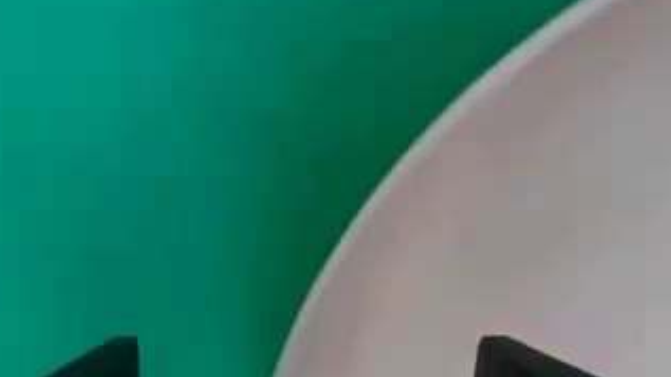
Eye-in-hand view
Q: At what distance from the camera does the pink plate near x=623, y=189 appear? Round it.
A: ~13 centimetres
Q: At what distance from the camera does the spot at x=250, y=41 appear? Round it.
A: ~12 centimetres
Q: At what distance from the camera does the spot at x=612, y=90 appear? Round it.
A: ~13 centimetres
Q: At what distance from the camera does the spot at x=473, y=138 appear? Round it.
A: ~12 centimetres
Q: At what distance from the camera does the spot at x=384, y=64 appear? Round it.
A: ~12 centimetres
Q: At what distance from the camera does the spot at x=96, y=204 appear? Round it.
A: ~12 centimetres
